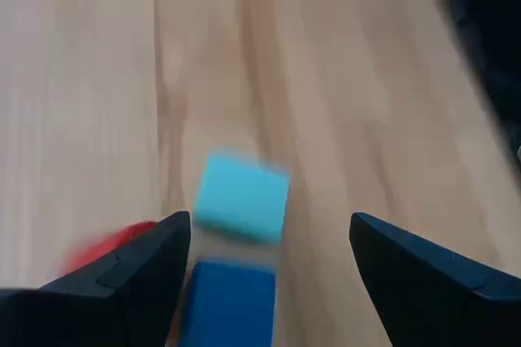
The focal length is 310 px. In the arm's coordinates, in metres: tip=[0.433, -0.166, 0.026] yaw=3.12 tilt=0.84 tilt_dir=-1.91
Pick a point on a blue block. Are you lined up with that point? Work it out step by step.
Blue block: pixel (223, 299)
Going straight down, the gripper lands at: (261, 236)
Gap right in the picture: about -0.015 m
Gap up in the picture: about -0.022 m
Picture right, in the arm's axes = (cos(yaw), sin(yaw)) = (cos(3.12), sin(3.12)) = (-1.000, 0.022)
Picture up, in the arm's axes = (-sin(yaw), cos(yaw)) = (-0.022, -1.000)
Move = gap right * picture right + gap up * picture up = -0.015 * (-1.000, 0.022) + (-0.022) * (-0.022, -1.000) = (0.015, 0.022) m
Goal = tip + move = (0.433, -0.166) + (0.015, 0.022) = (0.448, -0.144) m
Length of the move = sqrt(0.015^2 + 0.022^2) = 0.027 m
Lined up (within 0.02 m)? 0.027 >= 0.02, so no
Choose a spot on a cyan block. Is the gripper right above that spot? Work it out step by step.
Cyan block: pixel (240, 197)
Going straight down, the gripper lands at: (261, 236)
Gap right in the picture: about -0.008 m
Gap up in the picture: about 0.014 m
Picture right, in the arm's axes = (cos(yaw), sin(yaw)) = (cos(3.12), sin(3.12)) = (-1.000, 0.022)
Picture up, in the arm's axes = (-sin(yaw), cos(yaw)) = (-0.022, -1.000)
Move = gap right * picture right + gap up * picture up = -0.008 * (-1.000, 0.022) + 0.014 * (-0.022, -1.000) = (0.008, -0.014) m
Goal = tip + move = (0.433, -0.166) + (0.008, -0.014) = (0.441, -0.180) m
Length of the move = sqrt(0.008^2 + (-0.014)^2) = 0.016 m
Lined up (within 0.02 m)? 0.016 < 0.02, so yes
